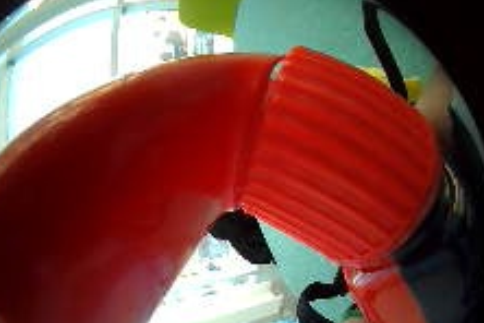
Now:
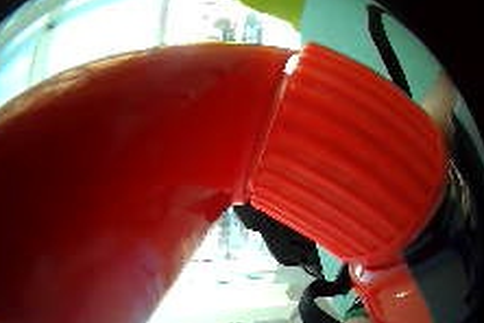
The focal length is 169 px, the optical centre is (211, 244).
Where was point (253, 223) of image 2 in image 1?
[221, 233]
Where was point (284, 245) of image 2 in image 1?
[252, 247]
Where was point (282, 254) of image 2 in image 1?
[252, 255]
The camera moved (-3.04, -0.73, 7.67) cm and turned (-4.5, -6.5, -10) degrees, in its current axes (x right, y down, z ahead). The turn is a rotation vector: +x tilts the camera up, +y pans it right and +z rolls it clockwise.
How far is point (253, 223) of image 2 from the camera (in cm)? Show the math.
Same point in image 1: (221, 233)
Lens distortion: small
Without the rotation = (221, 233) rotated by (4.5, 6.5, 10) degrees = (244, 223)
Parallax in x = 244 - 253 = -9 px, too small to triangulate
Depth by eye ≈ 70.5 cm
